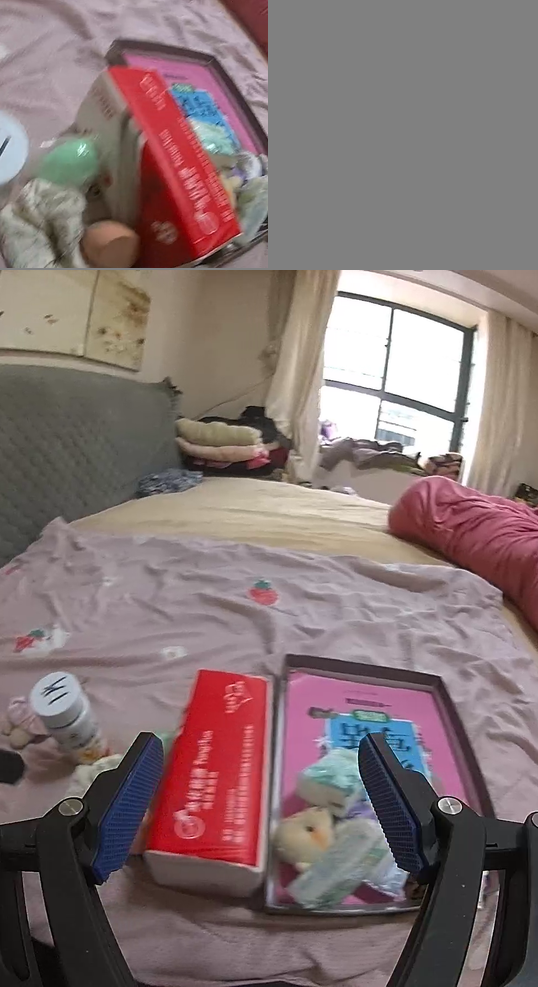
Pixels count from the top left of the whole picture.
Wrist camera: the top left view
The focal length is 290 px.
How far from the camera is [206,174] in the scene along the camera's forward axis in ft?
0.795

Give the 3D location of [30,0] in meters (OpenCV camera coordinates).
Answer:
(-0.153, -0.226, 0.419)

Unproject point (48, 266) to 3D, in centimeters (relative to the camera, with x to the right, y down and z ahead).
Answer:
(-6.6, 10.4, 20.2)

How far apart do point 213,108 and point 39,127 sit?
286mm

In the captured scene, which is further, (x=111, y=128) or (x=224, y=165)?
(x=224, y=165)

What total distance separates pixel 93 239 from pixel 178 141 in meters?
0.108

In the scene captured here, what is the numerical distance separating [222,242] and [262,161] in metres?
0.238

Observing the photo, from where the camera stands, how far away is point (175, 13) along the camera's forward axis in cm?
61.2

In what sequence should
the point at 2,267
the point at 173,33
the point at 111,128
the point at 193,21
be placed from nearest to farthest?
the point at 2,267 < the point at 111,128 < the point at 173,33 < the point at 193,21

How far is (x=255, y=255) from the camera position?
32.8cm

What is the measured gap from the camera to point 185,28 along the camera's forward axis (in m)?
0.582

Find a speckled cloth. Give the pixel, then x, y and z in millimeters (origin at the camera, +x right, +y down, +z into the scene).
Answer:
(43, 240), at (-72, 85, 212)

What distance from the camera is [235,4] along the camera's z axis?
0.902 metres

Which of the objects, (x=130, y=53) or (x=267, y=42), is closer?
(x=130, y=53)

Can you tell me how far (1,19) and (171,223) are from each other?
0.359m

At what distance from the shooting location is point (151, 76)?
0.930ft

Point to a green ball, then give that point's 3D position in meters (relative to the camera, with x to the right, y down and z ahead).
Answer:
(71,160), at (-0.052, 0.022, 0.237)

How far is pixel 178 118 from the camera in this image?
0.874ft

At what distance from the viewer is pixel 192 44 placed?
55.9 cm
